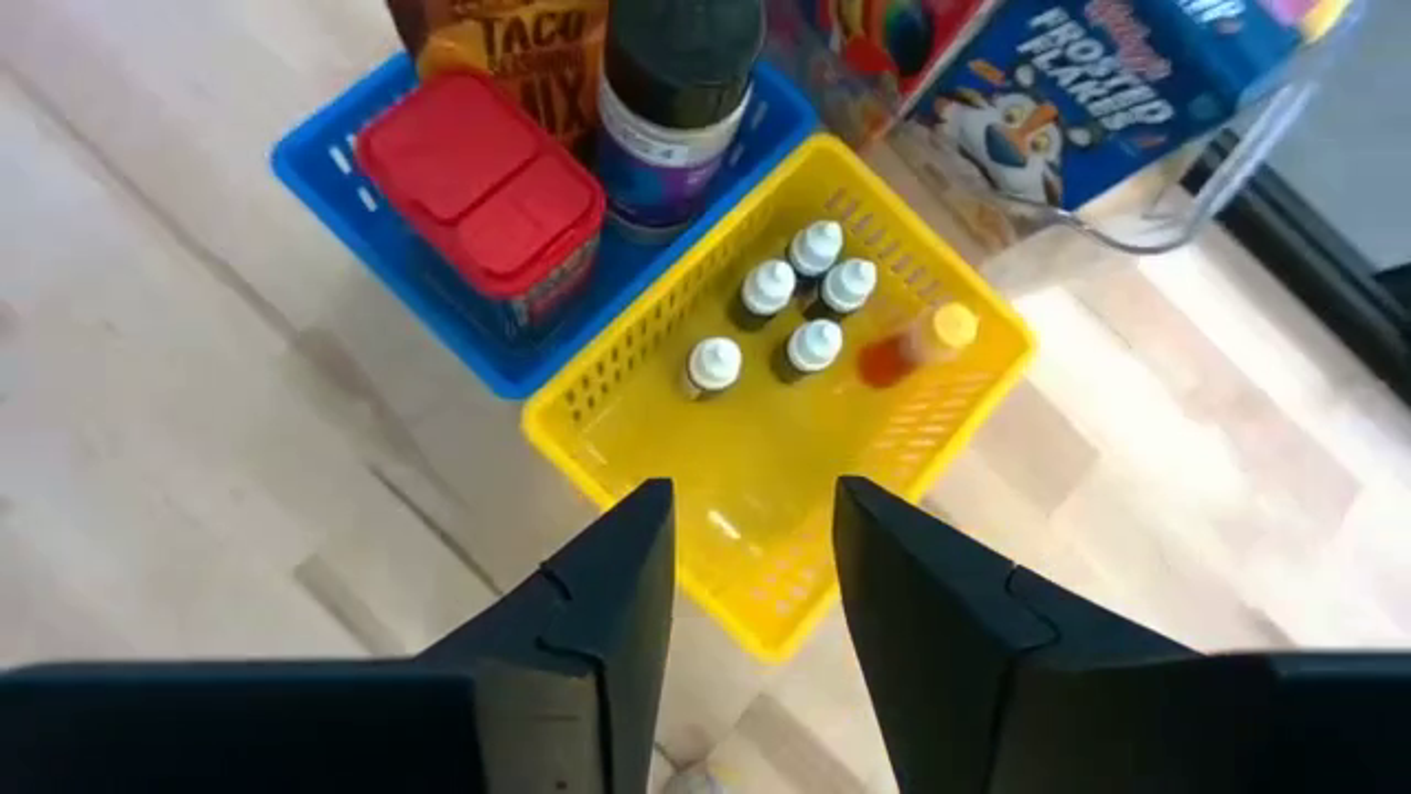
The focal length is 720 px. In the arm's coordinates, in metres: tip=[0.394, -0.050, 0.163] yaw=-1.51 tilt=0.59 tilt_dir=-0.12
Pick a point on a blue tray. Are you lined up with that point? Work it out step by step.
Blue tray: at (316, 166)
Going straight down, the gripper lands at: (677, 537)
Gap right in the image ≈ -0.124 m
Gap up in the image ≈ 0.118 m
Image right, in the arm's axes = (cos(yaw), sin(yaw)) = (cos(-1.51), sin(-1.51)) = (0.061, -0.998)
Image up, in the arm's axes = (-sin(yaw), cos(yaw)) = (0.998, 0.061)
Move = gap right * image right + gap up * image up = -0.124 * (0.061, -0.998) + 0.118 * (0.998, 0.061) = (0.110, 0.131) m
Target = tip + move = (0.394, -0.050) + (0.110, 0.131) = (0.504, 0.081) m
Length of the move = sqrt(0.110^2 + 0.131^2) = 0.171 m
Lined up (within 0.02 m)? 0.171 >= 0.02, so no
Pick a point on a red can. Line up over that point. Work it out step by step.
Red can: at (492, 190)
Going straight down, the gripper lands at: (677, 537)
Gap right in the image ≈ -0.061 m
Gap up in the image ≈ 0.096 m
Image right, in the arm's axes = (cos(yaw), sin(yaw)) = (cos(-1.51), sin(-1.51)) = (0.061, -0.998)
Image up, in the arm's axes = (-sin(yaw), cos(yaw)) = (0.998, 0.061)
Move = gap right * image right + gap up * image up = -0.061 * (0.061, -0.998) + 0.096 * (0.998, 0.061) = (0.092, 0.067) m
Target = tip + move = (0.394, -0.050) + (0.092, 0.067) = (0.486, 0.017) m
Length of the move = sqrt(0.092^2 + 0.067^2) = 0.114 m
Already lined up (within 0.02 m)? 0.114 >= 0.02, so no
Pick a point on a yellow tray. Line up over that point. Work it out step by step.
Yellow tray: at (757, 448)
Going straight down, the gripper lands at: (677, 537)
Gap right in the image ≈ 0.031 m
Gap up in the image ≈ 0.036 m
Image right, in the arm's axes = (cos(yaw), sin(yaw)) = (cos(-1.51), sin(-1.51)) = (0.061, -0.998)
Image up, in the arm's axes = (-sin(yaw), cos(yaw)) = (0.998, 0.061)
Move = gap right * image right + gap up * image up = 0.031 * (0.061, -0.998) + 0.036 * (0.998, 0.061) = (0.038, -0.029) m
Target = tip + move = (0.394, -0.050) + (0.038, -0.029) = (0.432, -0.079) m
Length of the move = sqrt(0.038^2 + (-0.029)^2) = 0.048 m
Already lined up (within 0.02 m)? 0.048 >= 0.02, so no
